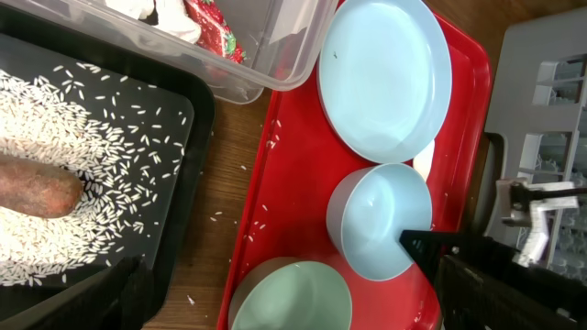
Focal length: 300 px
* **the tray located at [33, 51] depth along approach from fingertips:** 14.1 cm
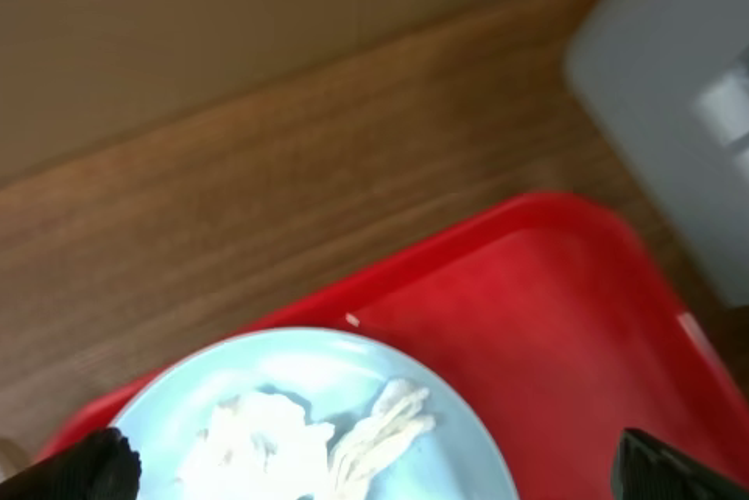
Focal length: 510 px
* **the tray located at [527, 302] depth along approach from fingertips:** 14.2 cm
